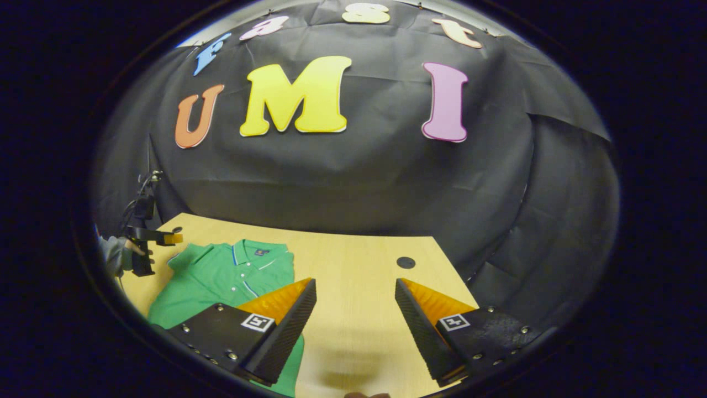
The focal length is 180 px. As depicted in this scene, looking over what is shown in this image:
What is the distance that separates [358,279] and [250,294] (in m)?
0.261

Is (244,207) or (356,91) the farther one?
(244,207)

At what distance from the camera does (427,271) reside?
1.345 feet

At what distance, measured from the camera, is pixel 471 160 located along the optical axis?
1.533ft

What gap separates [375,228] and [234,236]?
490mm

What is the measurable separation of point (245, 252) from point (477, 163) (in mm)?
785

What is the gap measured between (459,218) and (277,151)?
2.135 ft

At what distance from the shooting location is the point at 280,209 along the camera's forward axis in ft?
1.809

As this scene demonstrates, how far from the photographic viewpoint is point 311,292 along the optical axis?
12.7 centimetres

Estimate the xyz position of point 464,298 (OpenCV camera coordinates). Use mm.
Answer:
(260, 256, 302)

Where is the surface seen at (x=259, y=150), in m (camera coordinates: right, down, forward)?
(-0.297, -0.187, 0.474)

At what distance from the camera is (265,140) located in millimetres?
464

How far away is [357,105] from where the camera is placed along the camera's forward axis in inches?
16.91

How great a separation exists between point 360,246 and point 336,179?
23.4 centimetres

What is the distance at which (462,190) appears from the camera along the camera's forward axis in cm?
50.7

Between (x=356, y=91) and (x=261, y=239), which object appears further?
(x=261, y=239)

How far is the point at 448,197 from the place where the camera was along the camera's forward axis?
52.3 cm

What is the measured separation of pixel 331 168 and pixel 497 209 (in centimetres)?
62.1

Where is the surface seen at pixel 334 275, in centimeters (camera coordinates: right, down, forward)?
(-4.9, 19.8, 39.5)

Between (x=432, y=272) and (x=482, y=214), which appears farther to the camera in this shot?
(x=482, y=214)

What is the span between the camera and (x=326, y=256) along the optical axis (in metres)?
0.462
